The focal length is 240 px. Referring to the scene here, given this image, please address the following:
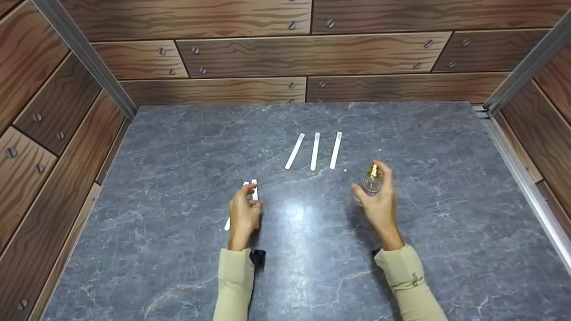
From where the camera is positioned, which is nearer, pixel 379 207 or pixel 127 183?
pixel 379 207

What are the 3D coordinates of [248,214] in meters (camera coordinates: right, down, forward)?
(-0.058, 0.121, 0.496)

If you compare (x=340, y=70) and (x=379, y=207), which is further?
(x=340, y=70)

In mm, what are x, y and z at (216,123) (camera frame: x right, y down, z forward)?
(-191, -103, 774)

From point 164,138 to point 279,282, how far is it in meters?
0.53

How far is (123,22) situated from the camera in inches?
23.54

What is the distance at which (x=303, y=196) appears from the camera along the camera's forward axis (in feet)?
2.04

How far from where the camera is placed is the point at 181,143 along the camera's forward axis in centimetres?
73.5

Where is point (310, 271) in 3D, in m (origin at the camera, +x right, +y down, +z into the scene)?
(0.075, 0.254, 0.527)

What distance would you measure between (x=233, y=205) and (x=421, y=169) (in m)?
0.51

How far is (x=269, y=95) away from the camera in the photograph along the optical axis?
78.0cm

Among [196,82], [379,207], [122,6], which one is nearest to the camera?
[379,207]

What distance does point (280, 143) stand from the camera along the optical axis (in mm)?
717

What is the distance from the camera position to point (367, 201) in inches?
18.93

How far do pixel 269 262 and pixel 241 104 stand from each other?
49.9cm

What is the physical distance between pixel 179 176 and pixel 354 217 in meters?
0.47

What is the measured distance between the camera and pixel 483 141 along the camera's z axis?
0.69 metres

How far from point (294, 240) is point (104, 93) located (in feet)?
2.30

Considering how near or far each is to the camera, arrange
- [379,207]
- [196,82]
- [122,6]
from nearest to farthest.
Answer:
[379,207], [122,6], [196,82]

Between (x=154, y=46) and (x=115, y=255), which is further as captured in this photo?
(x=154, y=46)

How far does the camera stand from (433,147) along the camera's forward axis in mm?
689

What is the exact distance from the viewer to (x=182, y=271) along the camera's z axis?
54.1 cm

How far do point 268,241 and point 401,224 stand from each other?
316 millimetres
